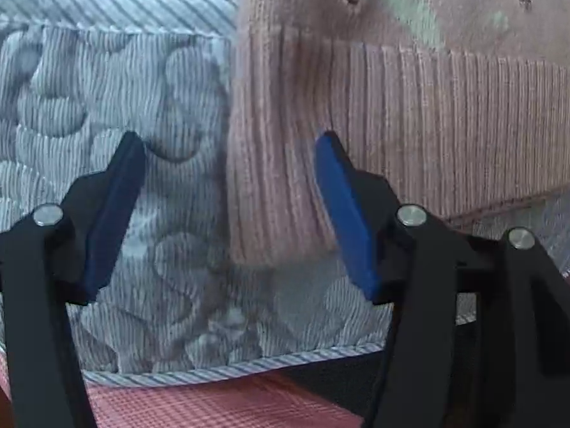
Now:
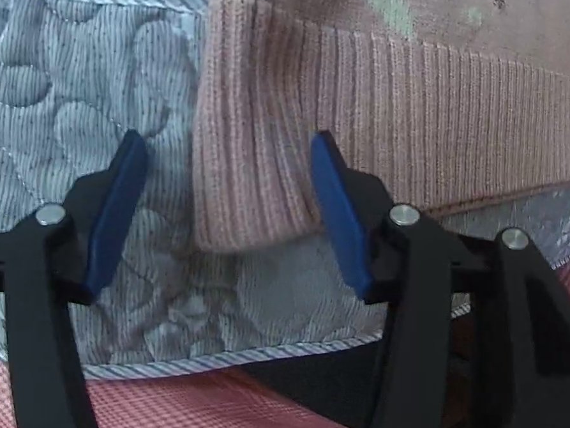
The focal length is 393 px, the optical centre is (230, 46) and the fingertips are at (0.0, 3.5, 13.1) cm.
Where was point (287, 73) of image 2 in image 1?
[317, 94]
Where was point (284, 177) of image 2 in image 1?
[315, 196]
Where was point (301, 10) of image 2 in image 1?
[328, 30]
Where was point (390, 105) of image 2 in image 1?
[419, 116]
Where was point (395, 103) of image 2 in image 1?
[424, 114]
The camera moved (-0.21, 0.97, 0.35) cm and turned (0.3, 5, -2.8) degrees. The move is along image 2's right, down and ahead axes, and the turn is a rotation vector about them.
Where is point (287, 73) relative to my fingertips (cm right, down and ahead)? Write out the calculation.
Match in image 1: (317, 94)
Lens distortion: small
With the camera's turn undone = (317, 94) rotated by (-0.3, -5, 2.8) degrees = (279, 99)
Disparity in y = 99 - 73 = 26 px
Pixels from centre = 99 - 46 = 53 px
Depth = (focal length * move down - pixels from centre * move ahead) / disparity = (393 * 0.97 - 53 * 0.35) / 26 = (381.21 - 18.55) / 26 = 362.66 / 26 = 13.9 cm
Right of the camera = (x - centre x) * depth / focal length = (287 - 230) * 13.9 / 393 = 2.0 cm
Down from the camera = (y - centre y) * depth / focal length = (73 - 46) * 13.9 / 393 = 1.0 cm
From the fingertips = (right, down, depth) - fingertips = (2.0, 1.0, 13.9) - (0.0, 3.5, 13.1) = (2.0, -2.5, 0.8) cm
Would closing now pinch that exact spot? no
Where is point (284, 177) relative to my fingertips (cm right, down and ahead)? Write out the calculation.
Match in image 1: (315, 196)
Lens distortion: too large to triangulate
Estimated depth ~ 12.2 cm
Right of the camera ~ 1.8 cm
Down from the camera ~ 4.2 cm
From the fingertips = (right, down, depth) - fingertips = (1.8, 4.2, 12.2) - (0.0, 3.5, 13.1) = (1.8, 0.7, -0.9) cm
Would closing now pinch that exact spot? yes
